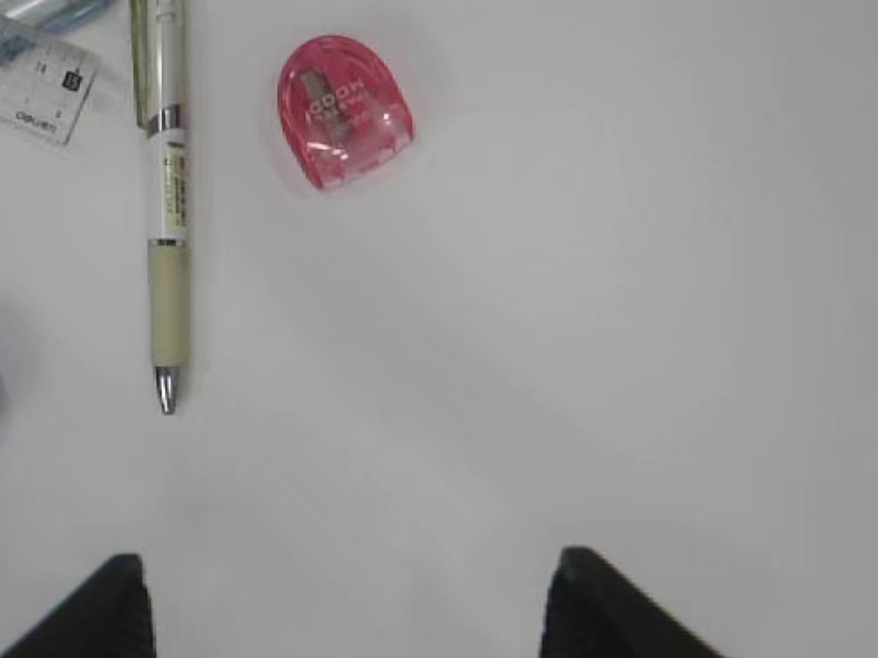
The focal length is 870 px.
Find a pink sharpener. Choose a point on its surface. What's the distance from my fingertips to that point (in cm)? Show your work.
Where the fingertips would meet: at (345, 575), depth ≈ 12.1 cm
Pink sharpener: at (345, 109), depth ≈ 26.5 cm
Forward = object depth − fingertip depth = 26.5 − 12.1 = 14.4 cm
Right of the fingertips ≈ -0.1 cm
Down from the fingertips ≈ -11.1 cm
Total distance = √(forward² + right² + down²) = √(14.4² + (-0.1)² + (-11.1)²) = 18.2 cm
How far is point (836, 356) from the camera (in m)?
0.29
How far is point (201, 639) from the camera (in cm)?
29.7
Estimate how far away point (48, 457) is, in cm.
28.8
